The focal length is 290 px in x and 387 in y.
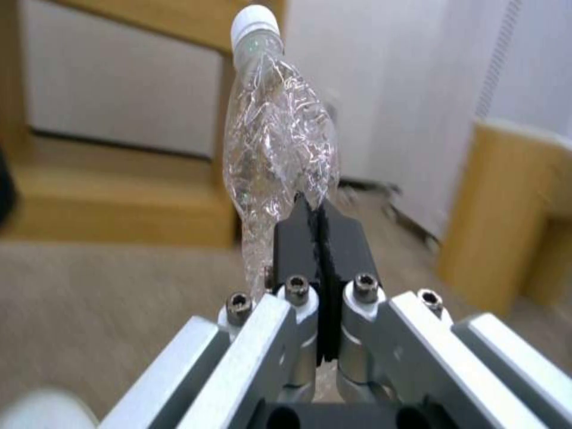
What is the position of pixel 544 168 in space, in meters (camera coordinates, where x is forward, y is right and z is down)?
(0.734, 0.658, -0.085)

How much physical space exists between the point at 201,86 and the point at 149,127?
256 mm

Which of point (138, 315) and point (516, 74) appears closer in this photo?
point (138, 315)

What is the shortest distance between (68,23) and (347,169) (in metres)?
1.330

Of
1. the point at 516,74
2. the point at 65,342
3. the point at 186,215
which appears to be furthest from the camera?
the point at 516,74

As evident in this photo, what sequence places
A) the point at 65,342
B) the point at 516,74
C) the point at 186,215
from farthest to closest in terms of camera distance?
the point at 516,74 → the point at 186,215 → the point at 65,342

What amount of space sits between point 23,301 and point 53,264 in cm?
10.3

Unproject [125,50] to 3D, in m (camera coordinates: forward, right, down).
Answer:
(1.099, -0.624, -0.469)

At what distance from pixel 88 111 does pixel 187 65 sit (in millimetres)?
400

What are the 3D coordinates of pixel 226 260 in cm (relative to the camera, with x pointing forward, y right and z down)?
(79.3, -16.8, 9.7)

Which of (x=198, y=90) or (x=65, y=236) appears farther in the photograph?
(x=198, y=90)

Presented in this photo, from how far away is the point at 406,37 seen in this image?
156.7cm

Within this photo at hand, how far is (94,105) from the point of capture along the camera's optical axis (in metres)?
1.103

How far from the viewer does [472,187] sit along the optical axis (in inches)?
35.13

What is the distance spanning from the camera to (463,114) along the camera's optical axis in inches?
41.96

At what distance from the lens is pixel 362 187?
172.5cm

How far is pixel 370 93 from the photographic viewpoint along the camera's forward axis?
1581 mm

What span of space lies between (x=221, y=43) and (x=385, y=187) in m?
1.381

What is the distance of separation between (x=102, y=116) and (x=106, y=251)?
0.638m

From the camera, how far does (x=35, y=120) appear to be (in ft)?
3.387

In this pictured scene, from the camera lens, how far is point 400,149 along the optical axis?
69.11 inches

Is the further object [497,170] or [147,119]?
[147,119]

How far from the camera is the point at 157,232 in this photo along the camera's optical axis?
0.726m
